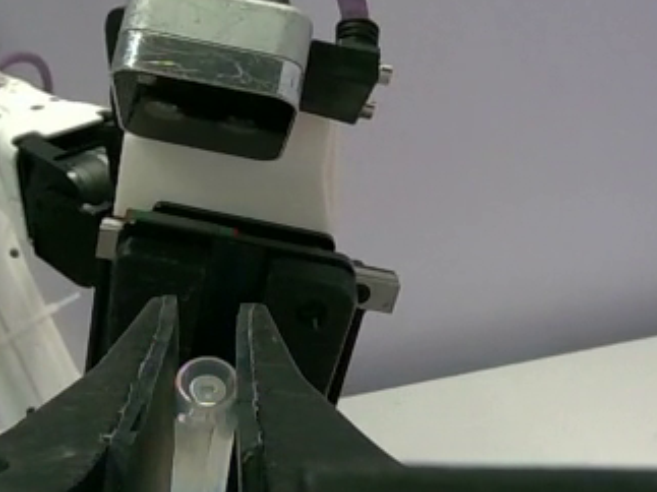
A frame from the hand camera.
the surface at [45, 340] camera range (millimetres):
515
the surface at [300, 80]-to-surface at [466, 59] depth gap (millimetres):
620
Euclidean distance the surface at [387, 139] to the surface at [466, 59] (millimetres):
108
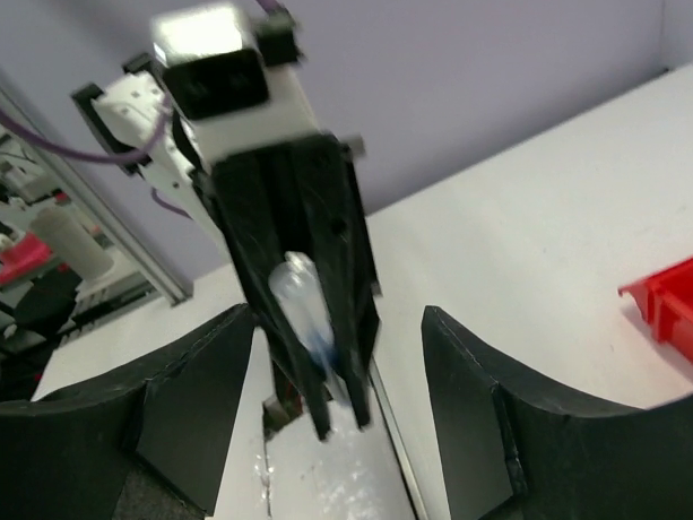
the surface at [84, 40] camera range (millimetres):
596
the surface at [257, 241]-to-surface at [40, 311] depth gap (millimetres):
1294
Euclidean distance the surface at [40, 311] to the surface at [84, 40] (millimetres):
1215
